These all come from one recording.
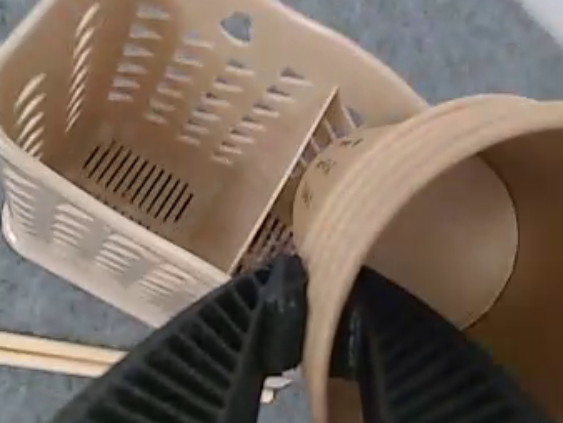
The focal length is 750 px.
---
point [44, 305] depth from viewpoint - 32 centimeters
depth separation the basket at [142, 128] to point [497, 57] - 11 centimeters
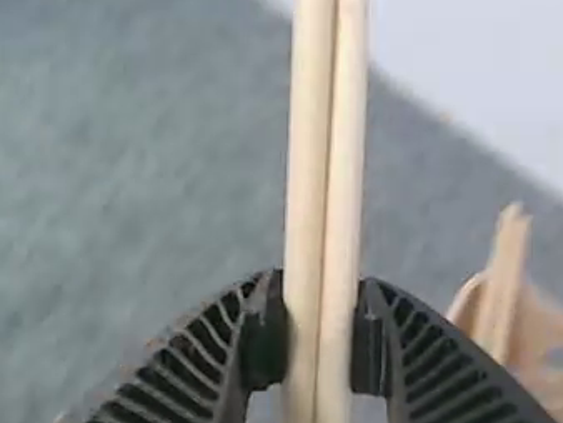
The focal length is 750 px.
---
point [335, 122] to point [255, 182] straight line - 35 centimeters
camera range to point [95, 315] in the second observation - 40 centimeters
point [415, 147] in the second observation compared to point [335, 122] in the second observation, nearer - point [335, 122] in the second observation
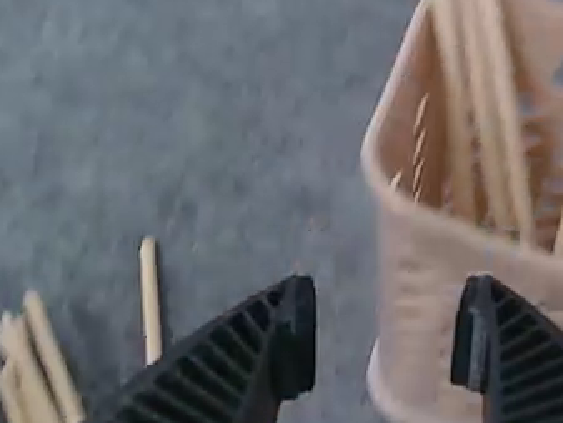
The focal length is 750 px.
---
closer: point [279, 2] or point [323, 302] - point [323, 302]
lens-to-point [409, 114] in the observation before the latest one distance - 51 centimeters
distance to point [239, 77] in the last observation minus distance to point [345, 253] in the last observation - 6 centimeters
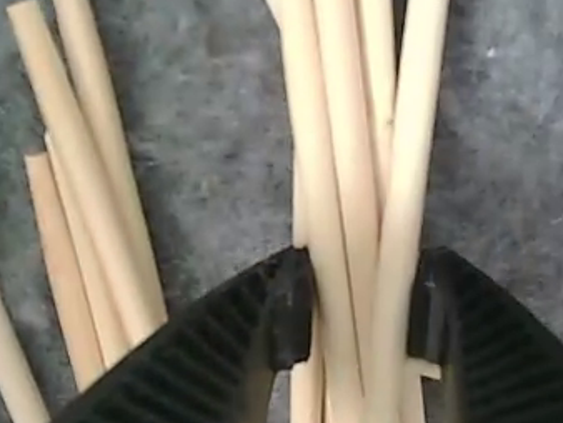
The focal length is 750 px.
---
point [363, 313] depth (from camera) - 12 centimeters
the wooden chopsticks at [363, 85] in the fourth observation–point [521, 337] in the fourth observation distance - 4 centimeters
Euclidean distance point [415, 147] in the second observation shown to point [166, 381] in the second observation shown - 41 centimeters
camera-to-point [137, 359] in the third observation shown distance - 30 centimeters
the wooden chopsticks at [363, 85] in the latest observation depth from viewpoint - 11 centimeters
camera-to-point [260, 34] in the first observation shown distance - 22 centimeters
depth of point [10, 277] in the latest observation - 14 centimeters
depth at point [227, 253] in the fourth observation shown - 13 centimeters
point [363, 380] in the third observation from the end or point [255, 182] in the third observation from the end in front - point [363, 380] in the third observation from the end
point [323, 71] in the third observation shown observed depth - 37 centimeters
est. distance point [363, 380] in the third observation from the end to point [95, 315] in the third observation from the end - 30 centimeters
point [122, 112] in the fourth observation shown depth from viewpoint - 12 centimeters
